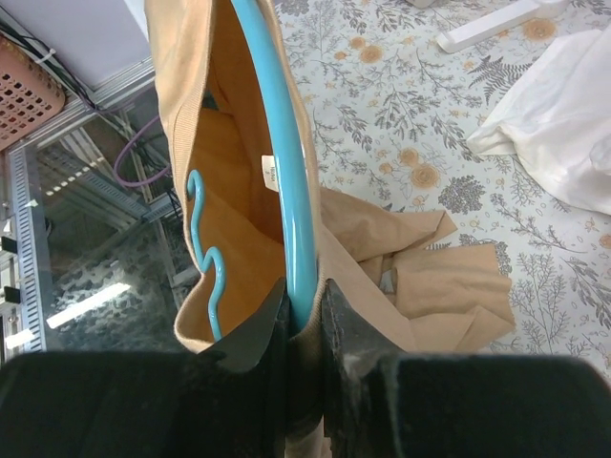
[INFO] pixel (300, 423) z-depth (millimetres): 110
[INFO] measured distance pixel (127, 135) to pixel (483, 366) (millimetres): 840
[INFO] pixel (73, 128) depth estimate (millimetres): 803
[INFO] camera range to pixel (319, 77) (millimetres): 664
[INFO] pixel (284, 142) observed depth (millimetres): 131
